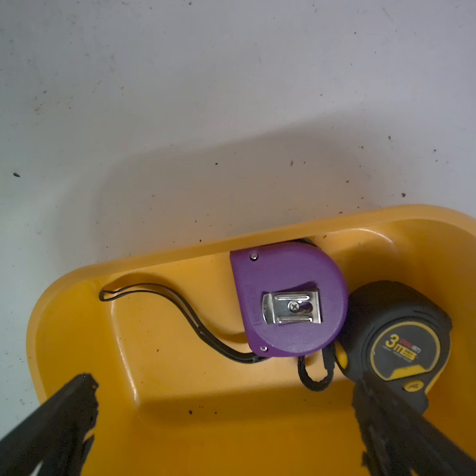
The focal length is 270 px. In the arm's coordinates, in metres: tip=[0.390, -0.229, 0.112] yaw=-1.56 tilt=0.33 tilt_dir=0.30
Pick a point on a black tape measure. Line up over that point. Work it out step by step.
Black tape measure: pixel (397, 328)
Going straight down, the gripper lands at: (236, 302)
Error right in the image: about 0.091 m
Error up in the image: about -0.007 m
Image right, in the arm's axes = (cos(yaw), sin(yaw)) = (cos(-1.56), sin(-1.56)) = (0.011, -1.000)
Image up, in the arm's axes = (-sin(yaw), cos(yaw)) = (1.000, 0.011)
Move = error right * image right + error up * image up = 0.091 * (0.011, -1.000) + (-0.007) * (1.000, 0.011) = (-0.006, -0.091) m
Goal = tip + move = (0.390, -0.229) + (-0.006, -0.091) = (0.384, -0.320) m
Distance to move = sqrt((-0.006)^2 + (-0.091)^2) = 0.091 m
Lined up before moving (within 0.02 m)? 0.091 >= 0.02, so no
